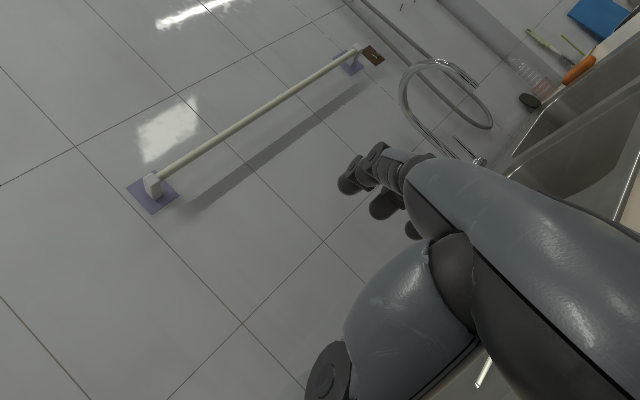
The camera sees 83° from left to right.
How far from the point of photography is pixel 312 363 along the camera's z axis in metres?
0.72

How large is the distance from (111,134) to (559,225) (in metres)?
0.88

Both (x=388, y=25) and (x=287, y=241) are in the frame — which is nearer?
(x=287, y=241)

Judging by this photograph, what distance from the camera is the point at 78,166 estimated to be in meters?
0.73

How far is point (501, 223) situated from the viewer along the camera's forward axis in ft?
0.25

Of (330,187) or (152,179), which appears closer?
(152,179)

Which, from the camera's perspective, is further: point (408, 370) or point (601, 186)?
point (601, 186)

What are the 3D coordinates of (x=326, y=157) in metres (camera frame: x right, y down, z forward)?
(0.017, -0.109, 0.931)

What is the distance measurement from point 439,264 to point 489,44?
1529 millimetres

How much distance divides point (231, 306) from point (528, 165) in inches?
30.71

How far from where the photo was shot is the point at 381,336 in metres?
0.09

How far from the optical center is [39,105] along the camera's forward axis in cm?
76.1

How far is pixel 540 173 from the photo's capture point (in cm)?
89.8

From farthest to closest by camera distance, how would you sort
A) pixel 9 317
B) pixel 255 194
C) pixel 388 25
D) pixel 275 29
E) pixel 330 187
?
pixel 388 25
pixel 275 29
pixel 330 187
pixel 255 194
pixel 9 317

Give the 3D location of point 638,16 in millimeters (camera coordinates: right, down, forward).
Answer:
(1015, -585, 1156)

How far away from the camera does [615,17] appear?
1.74 meters

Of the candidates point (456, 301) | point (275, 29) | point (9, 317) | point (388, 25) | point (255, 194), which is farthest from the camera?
point (388, 25)

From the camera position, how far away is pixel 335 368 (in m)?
0.10

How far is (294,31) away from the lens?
1.08 metres

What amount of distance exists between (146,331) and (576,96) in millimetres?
1315

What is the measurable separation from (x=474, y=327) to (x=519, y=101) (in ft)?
4.69

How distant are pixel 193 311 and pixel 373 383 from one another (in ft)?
2.22

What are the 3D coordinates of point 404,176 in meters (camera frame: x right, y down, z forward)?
(0.032, -0.009, 0.136)
